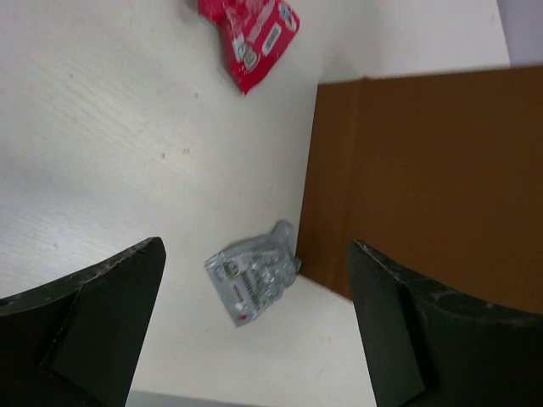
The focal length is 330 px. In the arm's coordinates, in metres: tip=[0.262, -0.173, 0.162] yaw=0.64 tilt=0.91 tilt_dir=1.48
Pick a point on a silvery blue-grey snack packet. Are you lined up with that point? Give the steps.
Silvery blue-grey snack packet: at (251, 273)
Going straight down, the gripper lands at: (137, 192)
Error right in the picture ~ 0.100 m
Error up in the picture ~ -0.095 m
Picture right, in the arm's axes = (cos(yaw), sin(yaw)) = (cos(0.64), sin(0.64)) = (0.802, 0.597)
Picture up, in the arm's axes = (-sin(yaw), cos(yaw)) = (-0.597, 0.802)
Move = error right * picture right + error up * picture up = 0.100 * (0.802, 0.597) + (-0.095) * (-0.597, 0.802) = (0.137, -0.016) m
New position = tip + move = (0.262, -0.173) + (0.137, -0.016) = (0.399, -0.189) m
Distance to move = sqrt(0.137**2 + (-0.016)**2) = 0.138 m
Lined up (within 0.02 m)? 0.138 >= 0.02, so no
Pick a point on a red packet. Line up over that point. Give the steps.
Red packet: at (259, 29)
Going straight down, the gripper lands at: (137, 192)
Error right in the picture ~ 0.104 m
Error up in the picture ~ 0.126 m
Picture right, in the arm's axes = (cos(yaw), sin(yaw)) = (cos(0.64), sin(0.64)) = (0.802, 0.597)
Picture up, in the arm's axes = (-sin(yaw), cos(yaw)) = (-0.597, 0.802)
Move = error right * picture right + error up * picture up = 0.104 * (0.802, 0.597) + 0.126 * (-0.597, 0.802) = (0.008, 0.163) m
New position = tip + move = (0.262, -0.173) + (0.008, 0.163) = (0.270, -0.010) m
Distance to move = sqrt(0.008**2 + 0.163**2) = 0.163 m
Already lined up (within 0.02 m)? 0.163 >= 0.02, so no
